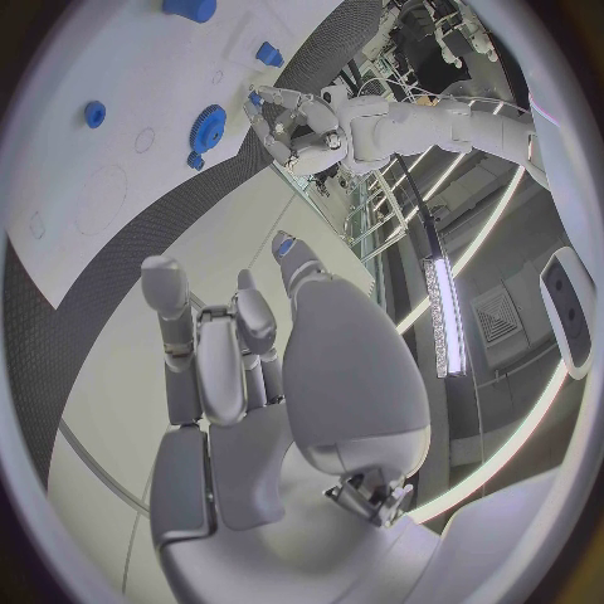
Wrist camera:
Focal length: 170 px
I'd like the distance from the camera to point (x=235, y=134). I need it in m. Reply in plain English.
The distance from the camera to point (x=235, y=134) is 0.248 meters.
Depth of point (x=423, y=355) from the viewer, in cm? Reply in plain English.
Point (x=423, y=355) appears at a camera distance of 189.9 centimeters.
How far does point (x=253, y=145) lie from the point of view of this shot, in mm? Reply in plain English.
Point (x=253, y=145) has a depth from the camera of 357 millimeters.
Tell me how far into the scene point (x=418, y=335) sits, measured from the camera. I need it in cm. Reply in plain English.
From the lens, point (x=418, y=335) is about 203.8 centimeters away.
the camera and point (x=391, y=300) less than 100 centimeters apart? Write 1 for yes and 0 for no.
0
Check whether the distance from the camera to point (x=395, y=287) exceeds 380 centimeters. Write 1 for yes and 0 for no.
0
